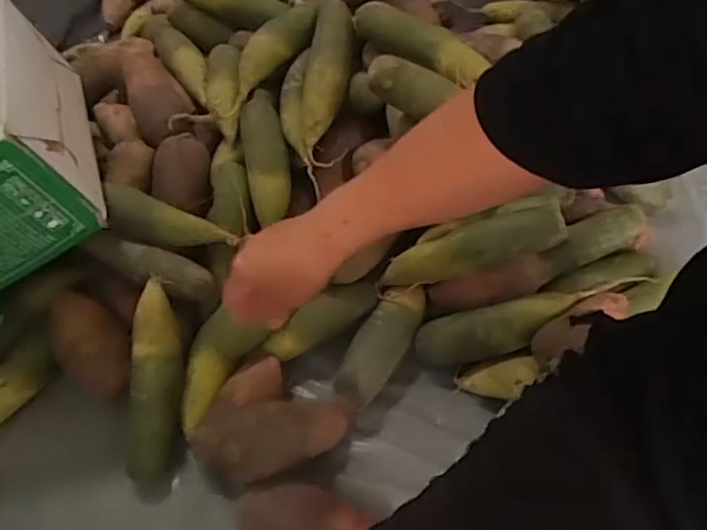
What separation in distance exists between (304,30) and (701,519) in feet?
2.423

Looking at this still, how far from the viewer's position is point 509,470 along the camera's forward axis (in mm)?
337

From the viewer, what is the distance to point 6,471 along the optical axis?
0.696 meters

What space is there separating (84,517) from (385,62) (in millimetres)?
611

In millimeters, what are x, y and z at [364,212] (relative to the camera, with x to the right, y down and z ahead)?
(8, -36, 414)

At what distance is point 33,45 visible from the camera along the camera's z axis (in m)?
0.761

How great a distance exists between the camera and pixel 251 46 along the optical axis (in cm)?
81.5

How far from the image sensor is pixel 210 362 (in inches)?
27.46

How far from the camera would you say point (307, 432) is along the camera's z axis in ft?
2.151

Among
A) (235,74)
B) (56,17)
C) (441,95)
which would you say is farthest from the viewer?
(56,17)

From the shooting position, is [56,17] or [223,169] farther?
[56,17]

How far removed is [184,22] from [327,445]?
759 mm

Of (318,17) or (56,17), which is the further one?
(56,17)

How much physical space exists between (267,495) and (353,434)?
131 millimetres

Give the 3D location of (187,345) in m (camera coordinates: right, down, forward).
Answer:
(-0.205, 0.100, 0.743)

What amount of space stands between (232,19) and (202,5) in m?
0.053

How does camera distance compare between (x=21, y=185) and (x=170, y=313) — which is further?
(x=170, y=313)

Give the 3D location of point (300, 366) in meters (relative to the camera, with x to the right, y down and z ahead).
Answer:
(-0.065, 0.125, 0.746)

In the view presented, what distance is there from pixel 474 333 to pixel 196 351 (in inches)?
12.76

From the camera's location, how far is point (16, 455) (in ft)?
2.313

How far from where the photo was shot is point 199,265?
752 mm

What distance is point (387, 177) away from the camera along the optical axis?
0.406 meters

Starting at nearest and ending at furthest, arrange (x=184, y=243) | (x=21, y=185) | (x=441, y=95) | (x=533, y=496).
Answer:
1. (x=533, y=496)
2. (x=21, y=185)
3. (x=441, y=95)
4. (x=184, y=243)
